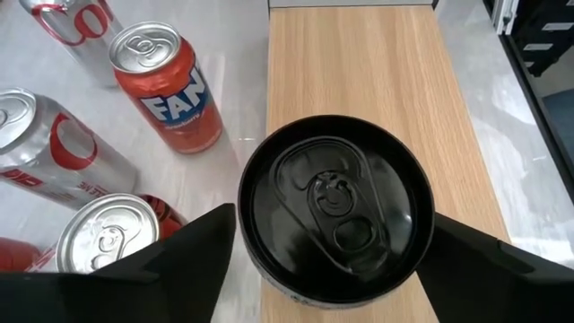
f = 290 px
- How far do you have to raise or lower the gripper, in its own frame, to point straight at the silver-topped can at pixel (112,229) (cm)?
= down: 3.3
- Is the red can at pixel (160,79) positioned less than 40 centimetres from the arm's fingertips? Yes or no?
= yes
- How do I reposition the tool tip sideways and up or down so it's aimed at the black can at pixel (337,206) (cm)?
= right: 0.4, then up: 1.4
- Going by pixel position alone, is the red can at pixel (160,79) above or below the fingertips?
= above
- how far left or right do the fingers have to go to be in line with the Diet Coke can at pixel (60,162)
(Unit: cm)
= left: 17.6
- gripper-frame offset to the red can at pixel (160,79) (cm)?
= left: 10.7, then up: 4.2, then forward: 12.5
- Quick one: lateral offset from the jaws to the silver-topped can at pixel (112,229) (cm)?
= left: 10.9
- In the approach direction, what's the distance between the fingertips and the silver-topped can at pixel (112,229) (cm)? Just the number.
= 4.2
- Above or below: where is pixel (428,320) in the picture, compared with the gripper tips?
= below
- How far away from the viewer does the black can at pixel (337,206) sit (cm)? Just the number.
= 8.7
